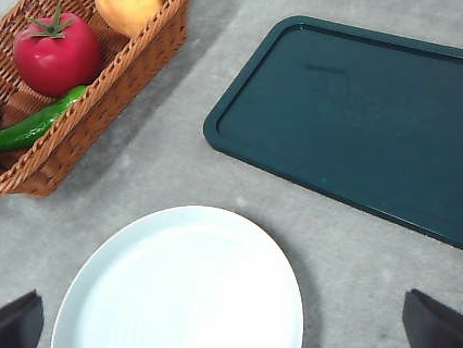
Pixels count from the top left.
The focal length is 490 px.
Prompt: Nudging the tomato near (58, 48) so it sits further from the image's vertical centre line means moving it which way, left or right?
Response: left

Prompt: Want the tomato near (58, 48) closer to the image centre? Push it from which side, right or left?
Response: left

